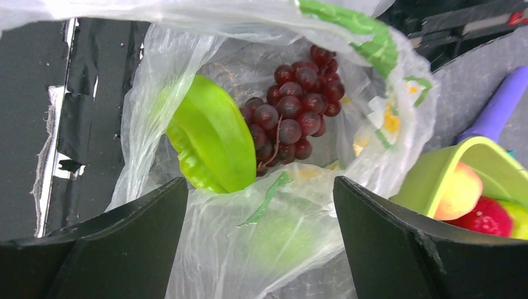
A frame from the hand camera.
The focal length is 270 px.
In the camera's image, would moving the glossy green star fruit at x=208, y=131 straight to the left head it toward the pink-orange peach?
no
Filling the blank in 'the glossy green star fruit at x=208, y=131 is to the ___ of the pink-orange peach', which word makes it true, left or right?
left
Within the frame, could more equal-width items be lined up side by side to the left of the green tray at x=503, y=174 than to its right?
yes
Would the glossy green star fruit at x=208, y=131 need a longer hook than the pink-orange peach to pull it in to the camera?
no
